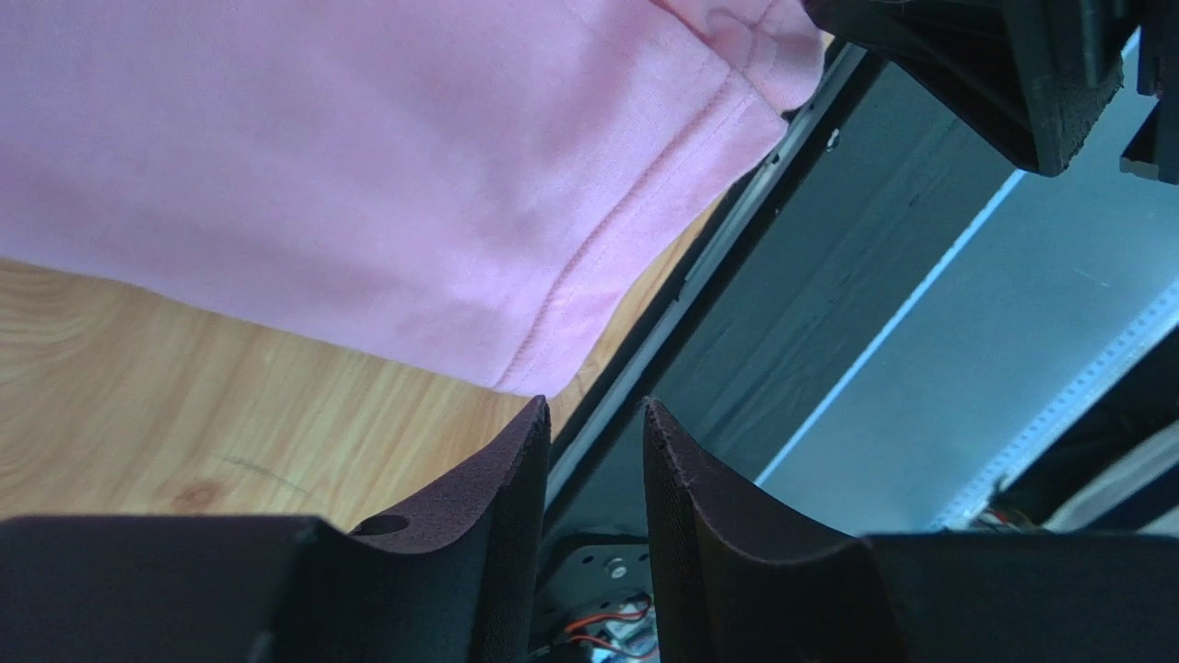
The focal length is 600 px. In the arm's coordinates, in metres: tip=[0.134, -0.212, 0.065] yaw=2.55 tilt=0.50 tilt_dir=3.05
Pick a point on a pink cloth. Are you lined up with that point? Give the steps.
Pink cloth: pixel (394, 176)
Spot straight below the gripper: (524, 307)
Gap right in the image: about -0.030 m
Gap up in the image: about 0.046 m
Image right, in the arm's axes = (cos(yaw), sin(yaw)) = (cos(2.55), sin(2.55)) = (-0.830, 0.558)
Image up, in the arm's axes = (-sin(yaw), cos(yaw)) = (-0.558, -0.830)
Move = gap right * image right + gap up * image up = -0.030 * (-0.830, 0.558) + 0.046 * (-0.558, -0.830) = (-0.001, -0.055) m
New position = tip + move = (0.134, -0.212) + (-0.001, -0.055) = (0.133, -0.267) m
Length of the move = sqrt((-0.001)^2 + (-0.055)^2) = 0.055 m
Lined up (within 0.02 m)? 0.055 >= 0.02, so no
